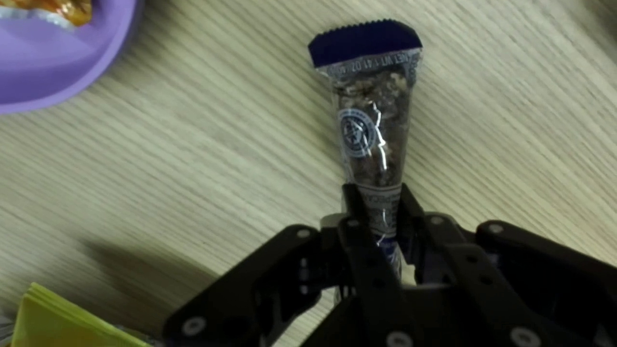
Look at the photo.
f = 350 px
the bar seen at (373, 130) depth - 0.144 metres
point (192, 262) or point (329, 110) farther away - point (192, 262)
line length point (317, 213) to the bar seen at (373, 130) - 0.063 metres
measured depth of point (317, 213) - 0.188 metres
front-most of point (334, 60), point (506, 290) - point (506, 290)
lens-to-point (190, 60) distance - 0.161 metres
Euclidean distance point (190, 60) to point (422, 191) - 0.130 metres
